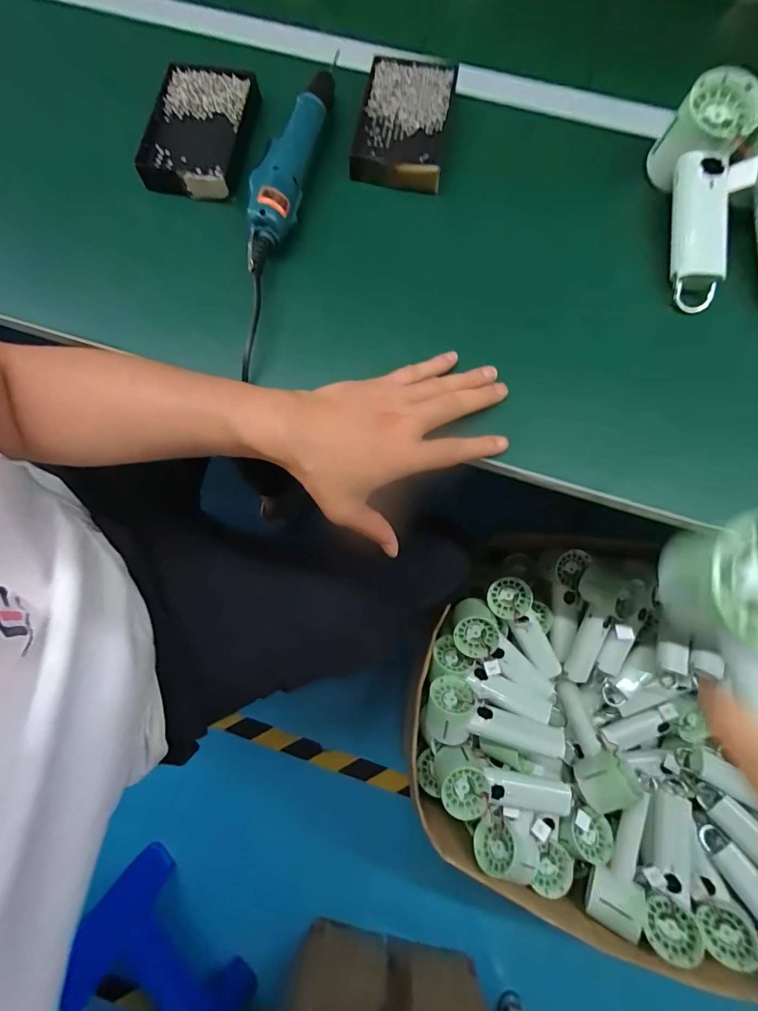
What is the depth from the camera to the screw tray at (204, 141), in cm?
40.3
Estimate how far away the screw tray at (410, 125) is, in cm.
40.8
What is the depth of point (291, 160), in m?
0.358
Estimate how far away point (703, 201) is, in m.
0.326
